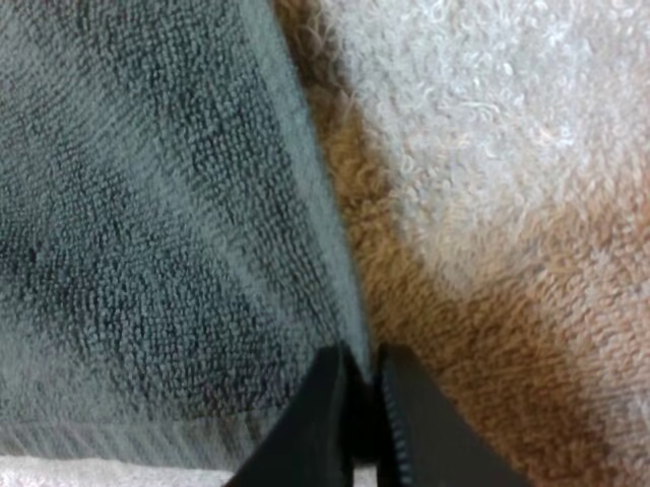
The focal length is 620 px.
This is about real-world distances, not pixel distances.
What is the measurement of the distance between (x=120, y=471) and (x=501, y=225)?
11.4 cm

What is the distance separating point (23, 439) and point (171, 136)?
96mm

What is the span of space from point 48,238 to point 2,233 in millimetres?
14

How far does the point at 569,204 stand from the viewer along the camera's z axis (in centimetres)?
12.2

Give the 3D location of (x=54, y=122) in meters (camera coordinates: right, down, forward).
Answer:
(-0.067, -0.031, 0.150)

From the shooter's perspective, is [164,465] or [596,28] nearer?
[596,28]

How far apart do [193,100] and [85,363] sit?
0.071 metres

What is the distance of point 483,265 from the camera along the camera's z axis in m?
0.130

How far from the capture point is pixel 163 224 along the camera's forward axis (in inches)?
5.73

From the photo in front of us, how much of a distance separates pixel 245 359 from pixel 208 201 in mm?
37

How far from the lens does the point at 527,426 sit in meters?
0.131

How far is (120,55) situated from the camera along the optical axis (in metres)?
0.141

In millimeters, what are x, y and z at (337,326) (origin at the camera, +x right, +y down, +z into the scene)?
(1, 15, 128)

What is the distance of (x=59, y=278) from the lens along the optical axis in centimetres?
15.7

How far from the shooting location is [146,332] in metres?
0.150

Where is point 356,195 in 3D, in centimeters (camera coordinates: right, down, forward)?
(0.5, -1.3, 13.8)

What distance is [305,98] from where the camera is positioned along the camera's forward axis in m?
0.133

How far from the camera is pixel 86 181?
151 mm

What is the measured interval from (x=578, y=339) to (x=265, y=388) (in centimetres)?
6.7

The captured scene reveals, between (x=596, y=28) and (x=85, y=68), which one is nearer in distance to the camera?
(x=596, y=28)
